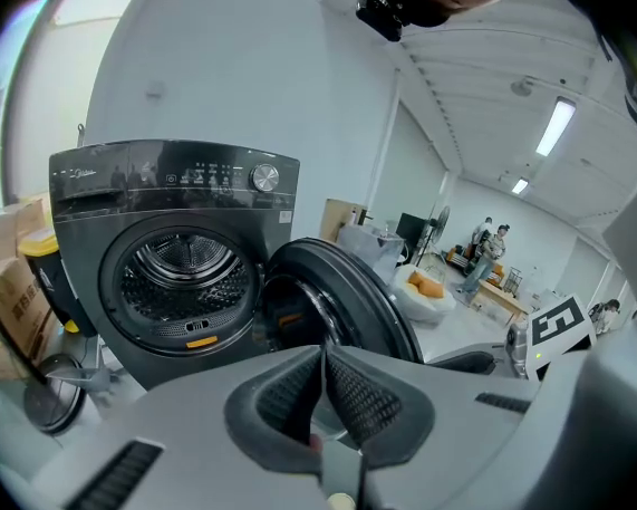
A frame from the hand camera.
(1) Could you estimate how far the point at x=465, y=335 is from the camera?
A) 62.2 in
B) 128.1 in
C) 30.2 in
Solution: A) 62.2 in
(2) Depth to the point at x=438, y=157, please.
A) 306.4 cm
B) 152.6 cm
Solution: A) 306.4 cm
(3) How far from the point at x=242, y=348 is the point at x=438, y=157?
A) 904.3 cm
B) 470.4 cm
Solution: B) 470.4 cm
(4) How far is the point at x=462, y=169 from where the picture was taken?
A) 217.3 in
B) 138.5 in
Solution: B) 138.5 in
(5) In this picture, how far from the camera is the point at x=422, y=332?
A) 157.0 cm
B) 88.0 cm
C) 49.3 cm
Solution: A) 157.0 cm
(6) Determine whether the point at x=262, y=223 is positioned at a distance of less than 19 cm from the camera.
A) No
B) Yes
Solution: A) No
